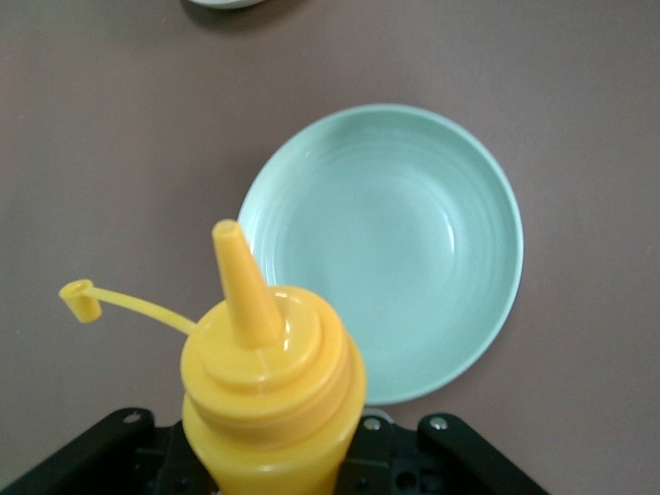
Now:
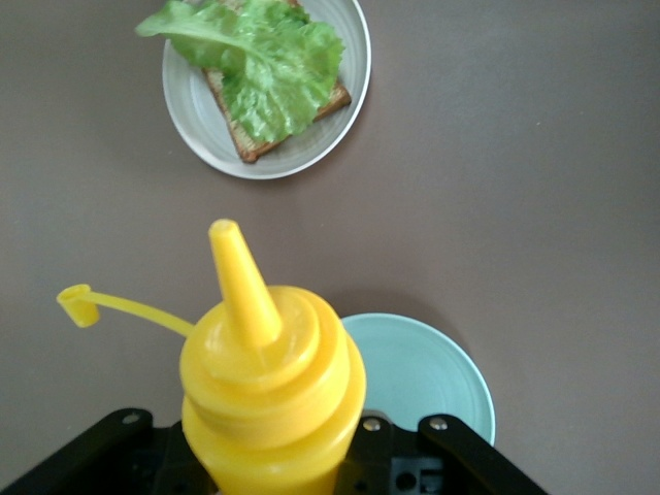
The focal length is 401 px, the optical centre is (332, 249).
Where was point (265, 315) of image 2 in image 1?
moved
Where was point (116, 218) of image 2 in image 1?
[105, 94]
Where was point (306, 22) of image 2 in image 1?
out of view
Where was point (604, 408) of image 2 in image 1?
out of view
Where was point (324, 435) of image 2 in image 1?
moved
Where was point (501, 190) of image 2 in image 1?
out of view
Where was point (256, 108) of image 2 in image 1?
out of view
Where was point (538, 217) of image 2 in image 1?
out of view
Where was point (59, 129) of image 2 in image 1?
[72, 26]
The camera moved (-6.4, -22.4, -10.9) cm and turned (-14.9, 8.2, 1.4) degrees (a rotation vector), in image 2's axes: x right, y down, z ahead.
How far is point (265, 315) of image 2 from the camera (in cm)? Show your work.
Match in image 1: it moved, so can't triangulate
Estimated depth ~ 9.4 cm
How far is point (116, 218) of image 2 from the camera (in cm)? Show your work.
Match in image 1: (105, 94)
Lens distortion: small
Without the rotation = (105, 94) rotated by (14.9, -8.2, -1.4) degrees = (-32, -62)
Disparity in y = -62 - 218 = -280 px
Pixels from centre = -62 - 249 = -311 px
Depth = (focal length * move down - pixels from centre * move ahead) / disparity = (401 * (-22.4) - (-311) * (-10.9)) / (-280) = (-8982.4 - 3389.9) / (-280) = -12372.3 / (-280) = 44.2 cm
